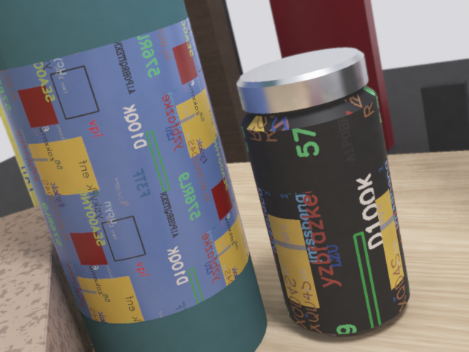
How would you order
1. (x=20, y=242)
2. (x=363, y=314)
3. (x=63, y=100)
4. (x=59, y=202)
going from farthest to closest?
1. (x=20, y=242)
2. (x=363, y=314)
3. (x=59, y=202)
4. (x=63, y=100)

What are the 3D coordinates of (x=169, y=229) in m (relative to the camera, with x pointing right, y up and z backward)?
(-0.027, -0.022, -0.248)

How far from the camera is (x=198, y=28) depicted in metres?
2.093

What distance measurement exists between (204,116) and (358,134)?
0.215 feet

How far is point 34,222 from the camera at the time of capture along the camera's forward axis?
0.340 metres

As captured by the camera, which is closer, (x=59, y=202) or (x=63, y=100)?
(x=63, y=100)

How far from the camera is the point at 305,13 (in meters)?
3.011

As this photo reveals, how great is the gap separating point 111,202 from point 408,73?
460.5 centimetres

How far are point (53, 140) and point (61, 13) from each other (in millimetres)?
49

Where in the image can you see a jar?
(325, 190)

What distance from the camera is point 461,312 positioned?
0.276 meters

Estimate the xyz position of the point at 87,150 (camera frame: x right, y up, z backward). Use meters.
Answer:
(-0.057, 0.010, -0.233)

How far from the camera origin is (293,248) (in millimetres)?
266

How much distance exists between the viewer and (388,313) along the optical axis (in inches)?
10.74

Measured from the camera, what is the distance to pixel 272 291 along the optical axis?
33.4cm

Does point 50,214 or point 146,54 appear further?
point 50,214

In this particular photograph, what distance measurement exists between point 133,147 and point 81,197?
0.030 m

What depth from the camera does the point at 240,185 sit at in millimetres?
509
